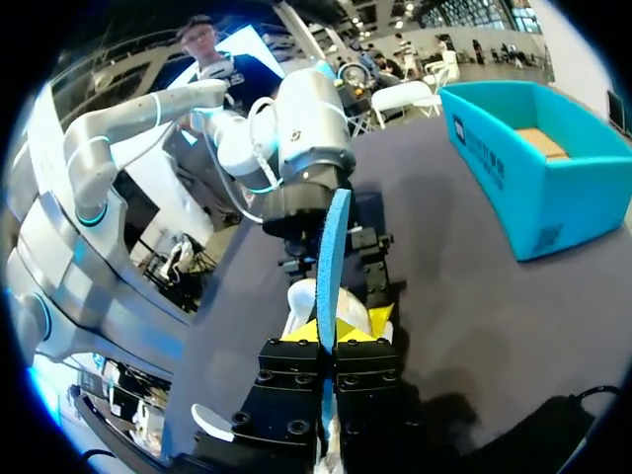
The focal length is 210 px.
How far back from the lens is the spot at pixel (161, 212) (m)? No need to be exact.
That's 2.25 m.
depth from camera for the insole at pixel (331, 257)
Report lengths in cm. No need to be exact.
Roughly 9 cm from the viewpoint.
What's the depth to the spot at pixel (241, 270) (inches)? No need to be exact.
Looks like 18 in.
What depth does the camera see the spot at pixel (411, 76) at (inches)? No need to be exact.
Roughly 132 in from the viewpoint.
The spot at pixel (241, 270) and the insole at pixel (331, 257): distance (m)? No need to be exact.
Approximately 0.42 m.
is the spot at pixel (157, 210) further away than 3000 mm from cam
no
